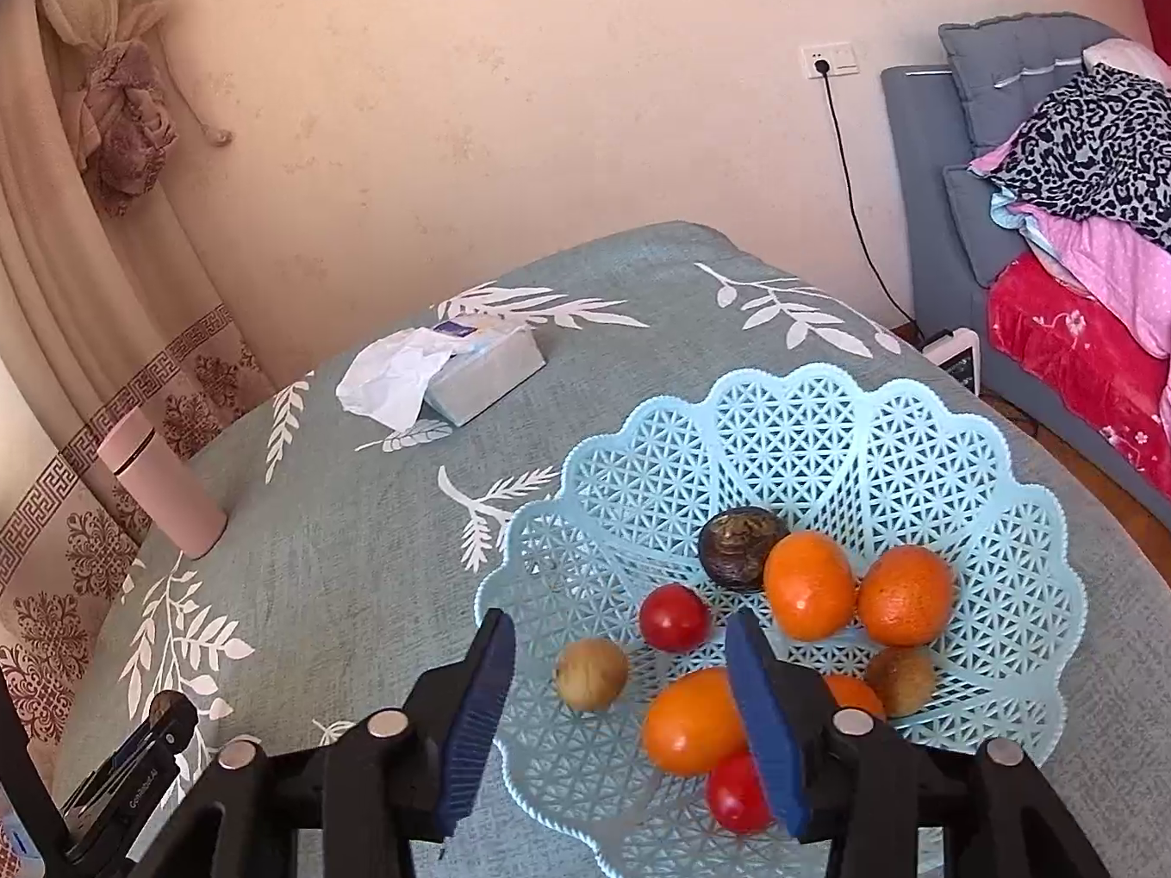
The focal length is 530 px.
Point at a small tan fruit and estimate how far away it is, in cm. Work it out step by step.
Pixel: (589, 673)
Endpoints: (554, 674), (628, 674)
Size in the image = 628 - 554 = 74 px
Actual size ≈ 2.6 cm
Depth = focal length · actual size / size in the image = 530 · 2.6 / 74 = 18.6 cm
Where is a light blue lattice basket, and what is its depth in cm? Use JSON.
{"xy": [881, 467], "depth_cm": 21.4}
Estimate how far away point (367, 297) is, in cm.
102.2
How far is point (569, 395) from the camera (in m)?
0.38
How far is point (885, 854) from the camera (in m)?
0.05
